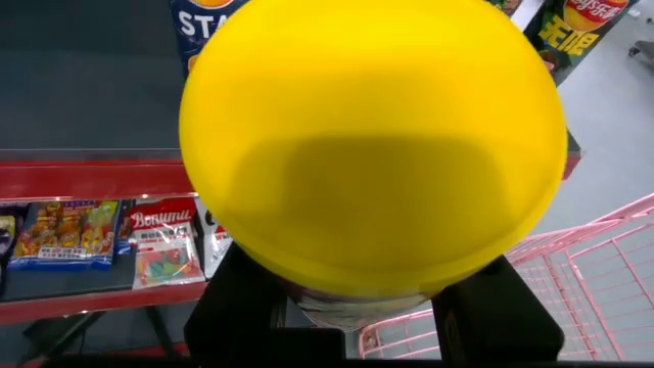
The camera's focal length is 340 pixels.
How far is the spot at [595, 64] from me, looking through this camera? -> 232.1 centimetres
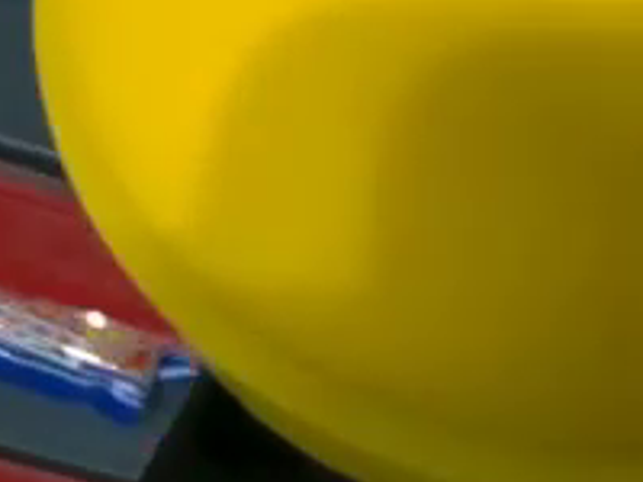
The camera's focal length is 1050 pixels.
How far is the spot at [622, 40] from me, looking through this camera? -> 6.3 centimetres
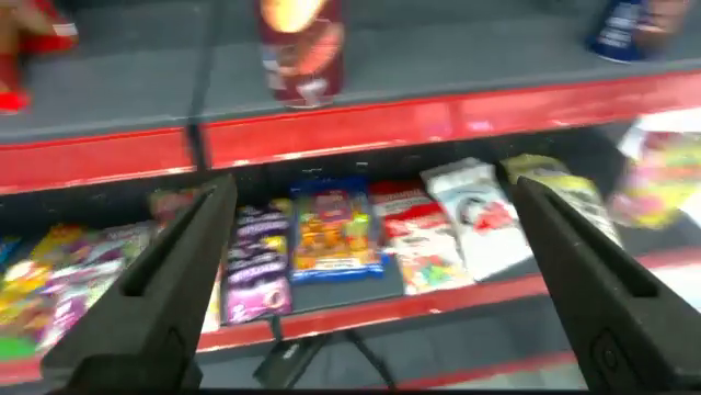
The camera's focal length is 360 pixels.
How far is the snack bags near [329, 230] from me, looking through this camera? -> 69.7 centimetres
